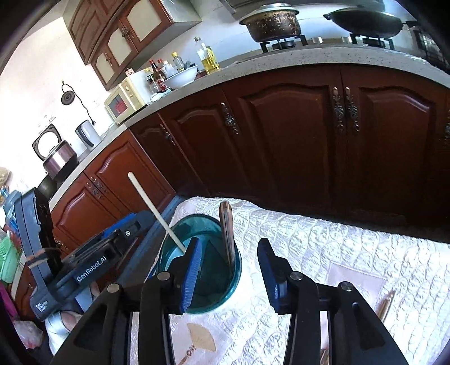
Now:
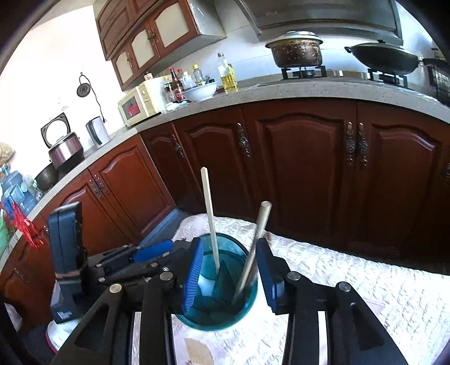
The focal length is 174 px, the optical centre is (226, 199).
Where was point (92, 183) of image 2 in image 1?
[90, 185]
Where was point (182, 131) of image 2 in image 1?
[169, 119]
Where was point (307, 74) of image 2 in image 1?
[287, 45]
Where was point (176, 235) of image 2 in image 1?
[171, 222]
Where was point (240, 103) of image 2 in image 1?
[220, 83]
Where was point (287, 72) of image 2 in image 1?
[267, 46]
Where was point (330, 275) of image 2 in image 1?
[324, 247]
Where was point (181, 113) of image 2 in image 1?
[165, 101]
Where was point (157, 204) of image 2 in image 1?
[157, 194]
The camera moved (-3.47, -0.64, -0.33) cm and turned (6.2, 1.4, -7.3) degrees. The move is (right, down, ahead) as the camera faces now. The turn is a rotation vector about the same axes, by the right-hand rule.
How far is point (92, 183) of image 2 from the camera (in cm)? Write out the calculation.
In image 1: (90, 185)
Lens distortion: too large to triangulate
Depth by eye: about 81.9 cm
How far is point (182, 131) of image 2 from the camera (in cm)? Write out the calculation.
In image 1: (169, 119)
Lens distortion: too large to triangulate
Depth by eye: about 79.8 cm
